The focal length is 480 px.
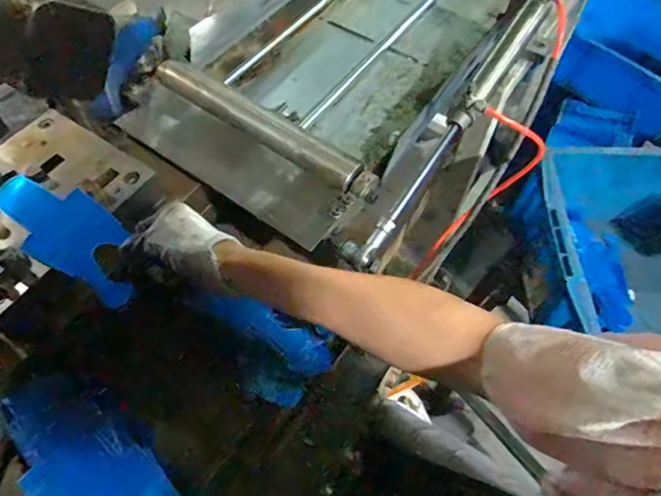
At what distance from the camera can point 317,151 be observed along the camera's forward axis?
0.555 metres

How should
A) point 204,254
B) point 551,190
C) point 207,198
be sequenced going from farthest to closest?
point 551,190 → point 207,198 → point 204,254

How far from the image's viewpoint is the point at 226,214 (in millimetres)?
513

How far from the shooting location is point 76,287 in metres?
0.430

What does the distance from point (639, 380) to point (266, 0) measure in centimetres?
69.0

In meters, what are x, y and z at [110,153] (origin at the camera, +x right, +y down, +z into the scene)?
(-0.231, -0.100, 0.500)

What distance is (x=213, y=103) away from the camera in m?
0.591

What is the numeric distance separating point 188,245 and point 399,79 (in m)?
0.426

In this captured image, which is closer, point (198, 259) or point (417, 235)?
point (198, 259)

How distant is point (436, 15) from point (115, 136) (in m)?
0.508

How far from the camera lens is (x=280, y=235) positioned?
1.645 feet

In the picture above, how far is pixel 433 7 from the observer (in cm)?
74.3

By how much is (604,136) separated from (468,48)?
0.619 m

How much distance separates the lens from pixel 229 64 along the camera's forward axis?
0.668 meters

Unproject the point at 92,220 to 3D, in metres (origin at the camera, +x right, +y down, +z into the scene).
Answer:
(-0.222, -0.027, 0.448)

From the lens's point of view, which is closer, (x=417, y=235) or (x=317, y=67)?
(x=317, y=67)

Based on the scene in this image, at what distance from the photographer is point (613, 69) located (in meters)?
1.270

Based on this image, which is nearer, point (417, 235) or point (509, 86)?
point (509, 86)

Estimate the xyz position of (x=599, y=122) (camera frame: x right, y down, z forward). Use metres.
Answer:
(0.643, -0.303, 1.155)

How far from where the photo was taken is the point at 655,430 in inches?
8.92

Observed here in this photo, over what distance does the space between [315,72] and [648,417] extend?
583 mm

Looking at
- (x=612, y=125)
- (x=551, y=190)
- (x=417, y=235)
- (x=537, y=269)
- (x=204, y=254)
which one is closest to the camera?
(x=204, y=254)

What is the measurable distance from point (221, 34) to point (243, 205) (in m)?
0.282
